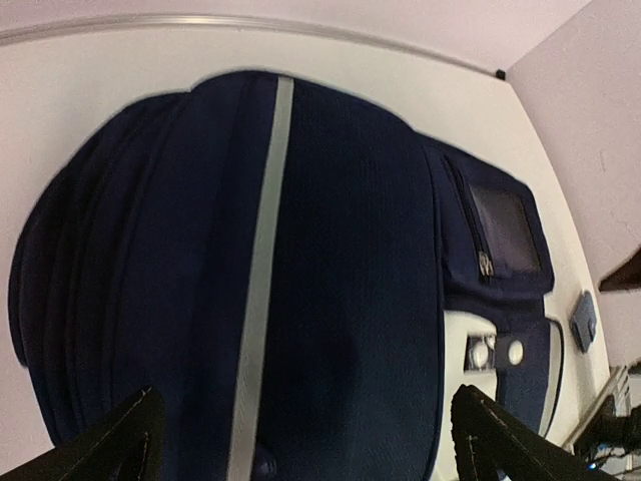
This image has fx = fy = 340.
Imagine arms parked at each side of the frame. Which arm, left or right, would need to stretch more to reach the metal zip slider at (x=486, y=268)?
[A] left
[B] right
[A] left

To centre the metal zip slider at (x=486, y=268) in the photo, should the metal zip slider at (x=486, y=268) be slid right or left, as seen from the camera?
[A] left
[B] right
[A] left

